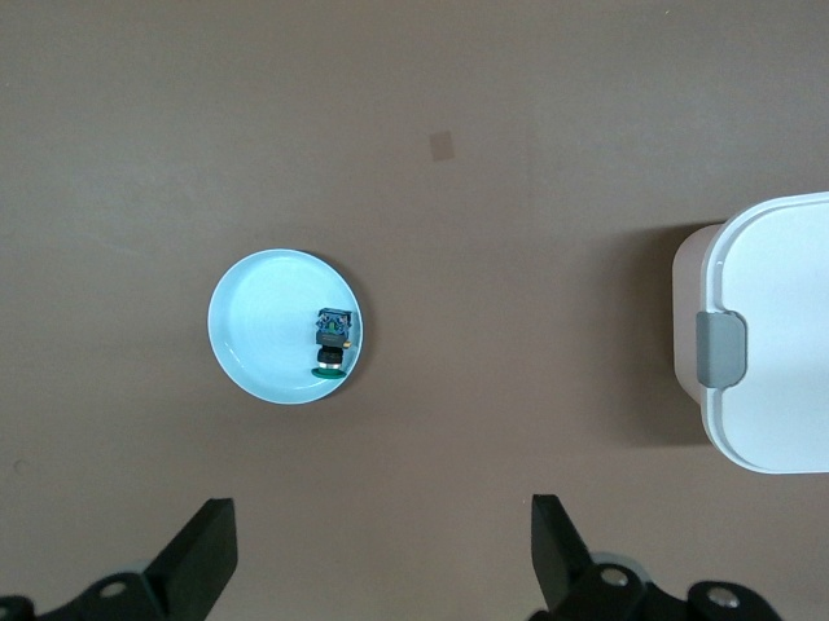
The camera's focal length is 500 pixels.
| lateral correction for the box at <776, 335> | Right. |
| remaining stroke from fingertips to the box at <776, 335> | 0.25 metres. |
